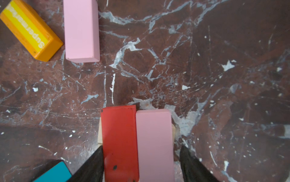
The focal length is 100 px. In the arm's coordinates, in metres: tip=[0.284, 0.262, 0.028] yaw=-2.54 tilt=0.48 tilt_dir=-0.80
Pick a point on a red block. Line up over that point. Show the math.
Red block: pixel (119, 138)
Spot straight below the gripper: (140, 150)
Error right in the picture ~ -0.016 m
Error up in the picture ~ 0.015 m
Picture right, in the arm's axes = (cos(yaw), sin(yaw)) = (cos(-2.54), sin(-2.54)) = (-0.824, -0.566)
Picture up, in the arm's axes = (-sin(yaw), cos(yaw)) = (0.566, -0.824)
Move = error right * picture right + error up * picture up = -0.016 * (-0.824, -0.566) + 0.015 * (0.566, -0.824) = (0.022, -0.003) m
Target = tip + move = (0.284, 0.262) + (0.022, -0.003) = (0.306, 0.259) m
Distance to move = sqrt(0.022**2 + (-0.003)**2) = 0.022 m
Lined up to begin with (within 0.02 m)? 0.022 >= 0.02, so no
